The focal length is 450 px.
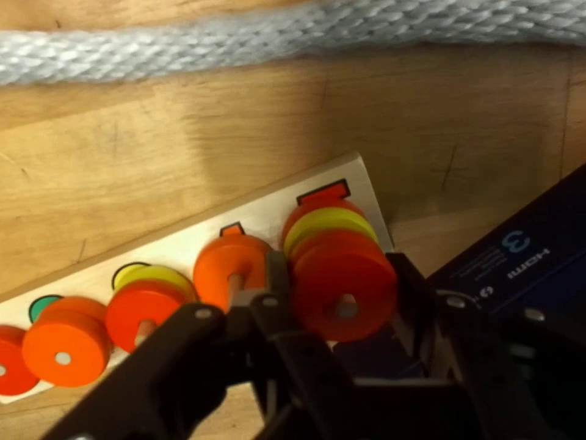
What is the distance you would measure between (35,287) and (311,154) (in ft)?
0.475

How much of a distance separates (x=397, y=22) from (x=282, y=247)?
97 millimetres

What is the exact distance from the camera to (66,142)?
0.182m

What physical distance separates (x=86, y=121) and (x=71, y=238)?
0.189 ft

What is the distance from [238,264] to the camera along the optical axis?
0.192 m

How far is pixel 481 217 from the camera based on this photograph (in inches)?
8.49

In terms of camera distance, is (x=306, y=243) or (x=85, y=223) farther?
(x=85, y=223)

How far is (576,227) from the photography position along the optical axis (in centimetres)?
19.0

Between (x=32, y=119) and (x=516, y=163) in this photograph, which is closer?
(x=32, y=119)

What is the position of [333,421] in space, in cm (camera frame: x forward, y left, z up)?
(7.5, -0.7, -3.3)

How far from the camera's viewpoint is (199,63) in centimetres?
16.2

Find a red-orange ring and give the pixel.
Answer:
(342, 275)

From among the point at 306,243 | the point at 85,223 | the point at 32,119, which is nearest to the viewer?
the point at 306,243

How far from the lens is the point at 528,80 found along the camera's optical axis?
0.188 metres

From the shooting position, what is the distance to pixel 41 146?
0.598 feet

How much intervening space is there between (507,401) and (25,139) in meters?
0.191

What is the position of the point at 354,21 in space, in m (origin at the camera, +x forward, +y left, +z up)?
(0.161, -0.021, 0.070)

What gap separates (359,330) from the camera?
156 millimetres

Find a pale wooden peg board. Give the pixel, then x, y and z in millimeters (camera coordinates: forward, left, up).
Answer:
[95,280], at (204, 93, -29)
